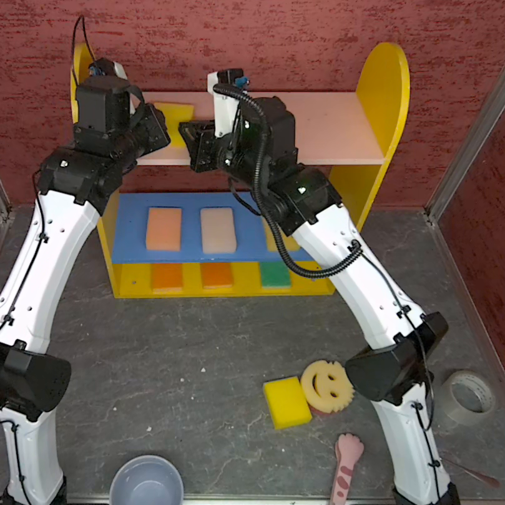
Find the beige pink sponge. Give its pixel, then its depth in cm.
(219, 235), 97.5 cm
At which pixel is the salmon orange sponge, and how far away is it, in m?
(165, 225), 0.972 m
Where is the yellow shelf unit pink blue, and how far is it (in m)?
(156, 243), 0.947 m
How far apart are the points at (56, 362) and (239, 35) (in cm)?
71.3
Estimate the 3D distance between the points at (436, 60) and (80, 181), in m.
0.827
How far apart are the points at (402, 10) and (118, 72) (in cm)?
58.1
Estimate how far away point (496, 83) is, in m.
0.980
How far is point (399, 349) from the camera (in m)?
0.519
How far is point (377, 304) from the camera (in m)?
0.540
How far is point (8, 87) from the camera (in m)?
0.988
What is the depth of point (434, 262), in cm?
114.0
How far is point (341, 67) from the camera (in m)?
0.957
